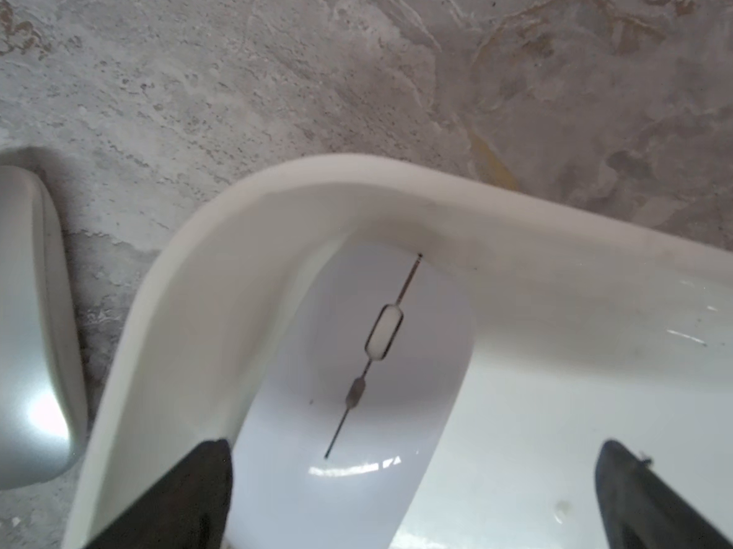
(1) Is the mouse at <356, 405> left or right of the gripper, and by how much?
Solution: Left 1.7 cm.
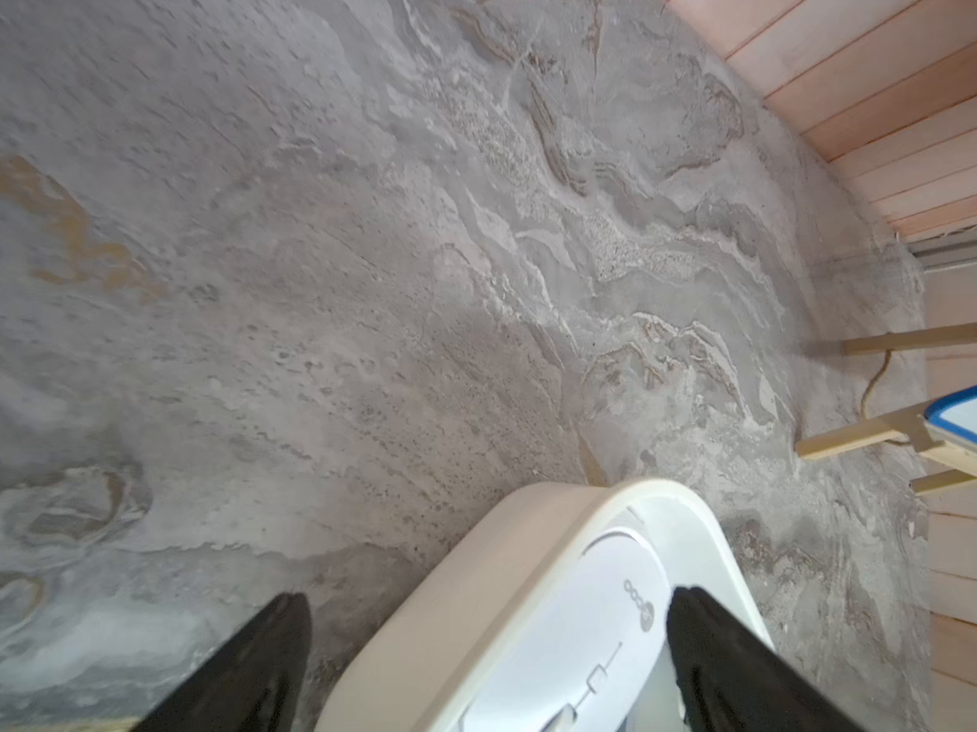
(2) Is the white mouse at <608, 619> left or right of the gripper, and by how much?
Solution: Right 4.4 cm.
